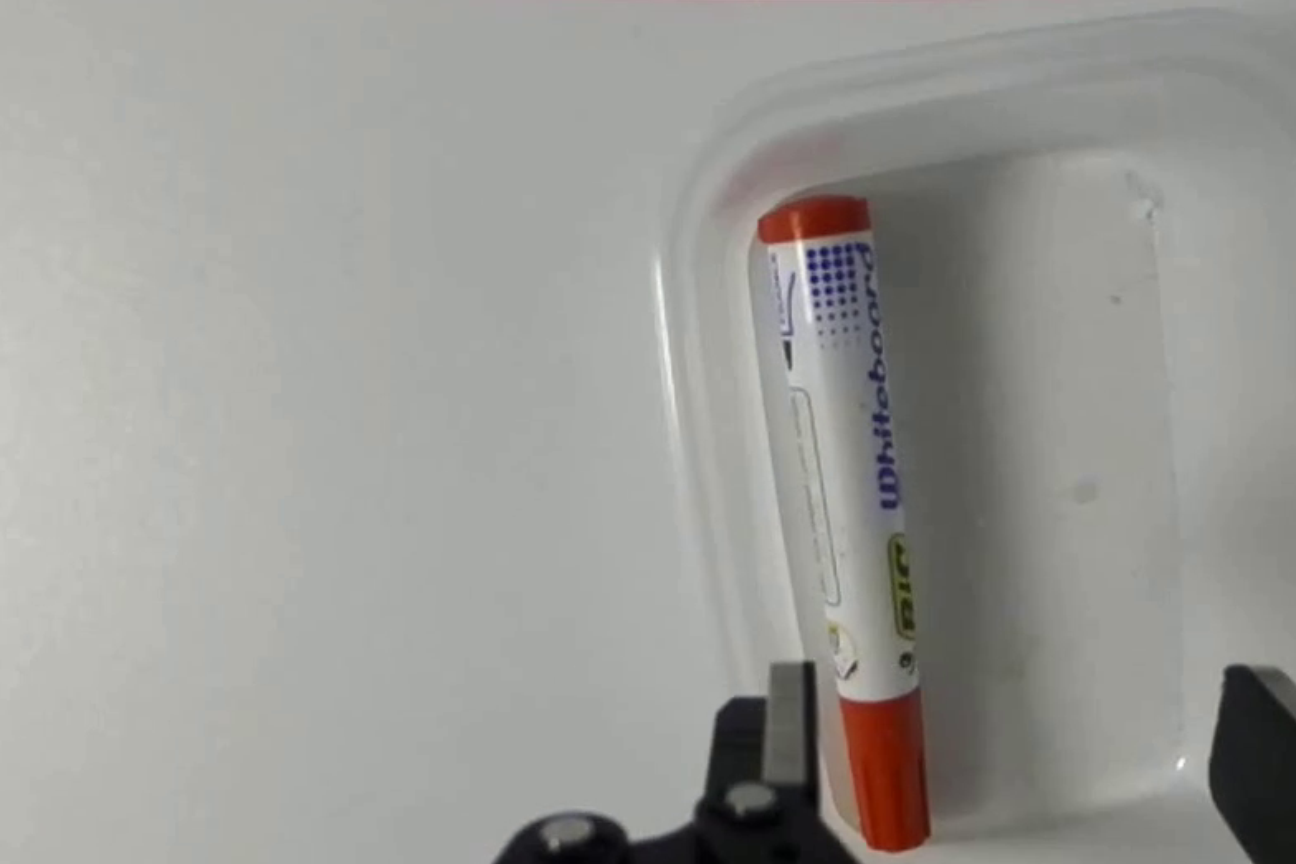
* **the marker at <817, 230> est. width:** 1.9 centimeters
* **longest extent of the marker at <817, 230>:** 13.3 centimeters
